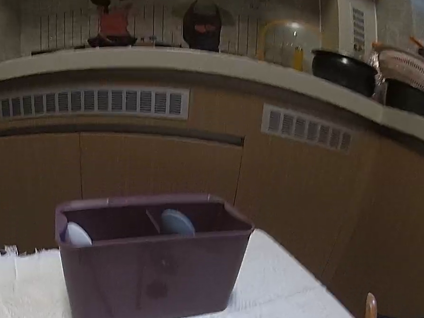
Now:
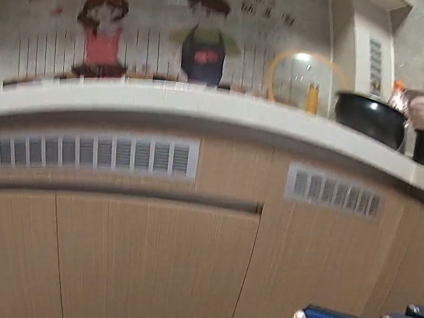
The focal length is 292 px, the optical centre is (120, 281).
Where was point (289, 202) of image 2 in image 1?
[266, 135]
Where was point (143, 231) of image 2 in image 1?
[149, 159]
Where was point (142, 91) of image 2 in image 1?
[145, 53]
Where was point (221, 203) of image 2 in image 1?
[209, 136]
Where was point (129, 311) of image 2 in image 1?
hidden
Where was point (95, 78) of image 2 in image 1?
[108, 46]
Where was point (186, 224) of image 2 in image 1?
[182, 153]
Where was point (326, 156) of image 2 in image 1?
[295, 98]
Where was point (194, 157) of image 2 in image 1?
[185, 102]
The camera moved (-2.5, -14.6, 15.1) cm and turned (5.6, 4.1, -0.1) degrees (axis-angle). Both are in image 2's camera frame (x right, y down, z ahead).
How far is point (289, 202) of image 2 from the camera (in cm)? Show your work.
Same point in image 1: (266, 135)
Lens distortion: too large to triangulate
Depth ≈ 52.7 cm
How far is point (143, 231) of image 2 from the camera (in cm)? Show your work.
Same point in image 1: (149, 159)
Lens distortion: too large to triangulate
Depth ≈ 61.9 cm
